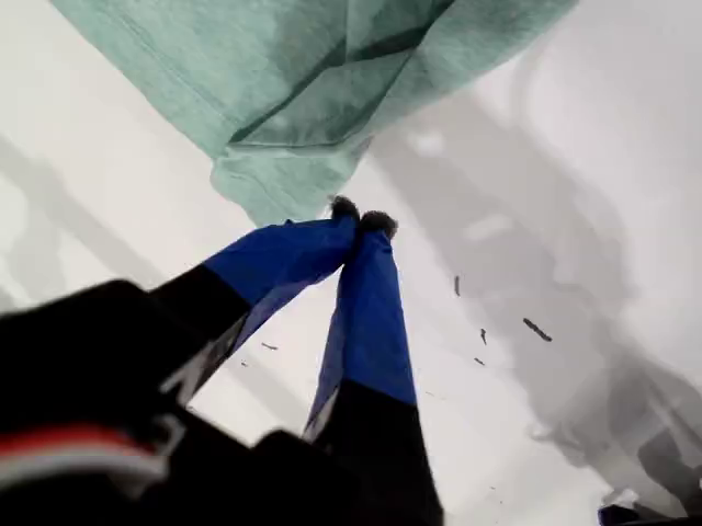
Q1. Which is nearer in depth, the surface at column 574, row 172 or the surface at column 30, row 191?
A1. surface at column 574, row 172

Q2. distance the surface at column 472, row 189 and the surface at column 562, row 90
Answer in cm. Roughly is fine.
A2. 5

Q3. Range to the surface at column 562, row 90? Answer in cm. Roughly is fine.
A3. 19

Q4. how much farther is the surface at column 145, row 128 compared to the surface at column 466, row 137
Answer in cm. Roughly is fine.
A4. 6

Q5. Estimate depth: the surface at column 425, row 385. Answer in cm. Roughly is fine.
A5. 29

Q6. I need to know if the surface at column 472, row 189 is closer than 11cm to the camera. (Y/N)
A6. N

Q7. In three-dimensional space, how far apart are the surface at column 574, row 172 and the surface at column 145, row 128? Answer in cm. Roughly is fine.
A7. 20

